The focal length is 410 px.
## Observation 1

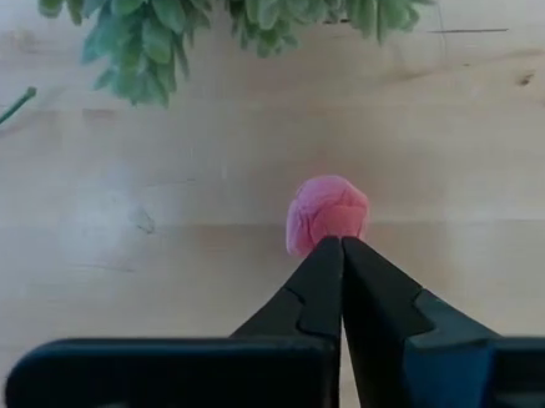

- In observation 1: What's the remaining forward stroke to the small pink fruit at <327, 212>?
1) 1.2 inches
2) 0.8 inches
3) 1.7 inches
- 1
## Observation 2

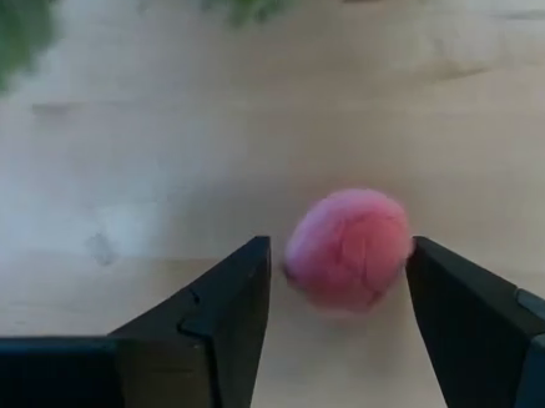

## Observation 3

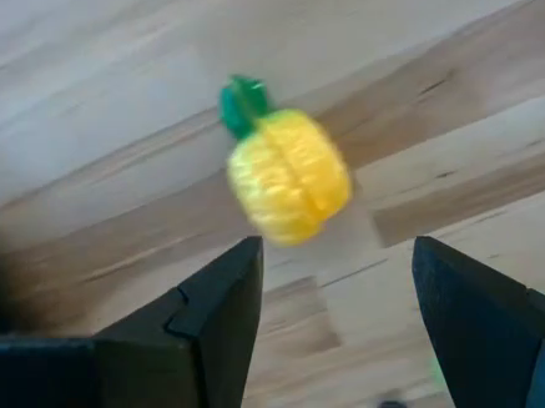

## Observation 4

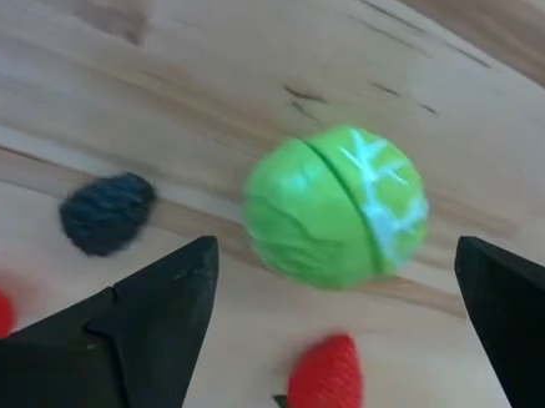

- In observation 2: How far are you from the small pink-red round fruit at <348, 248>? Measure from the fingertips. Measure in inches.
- 0.3 inches
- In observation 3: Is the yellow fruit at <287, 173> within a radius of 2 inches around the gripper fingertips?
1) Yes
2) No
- 2
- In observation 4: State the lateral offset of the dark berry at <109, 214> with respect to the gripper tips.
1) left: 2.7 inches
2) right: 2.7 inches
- 1
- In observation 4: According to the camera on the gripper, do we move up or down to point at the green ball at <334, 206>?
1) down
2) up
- 2
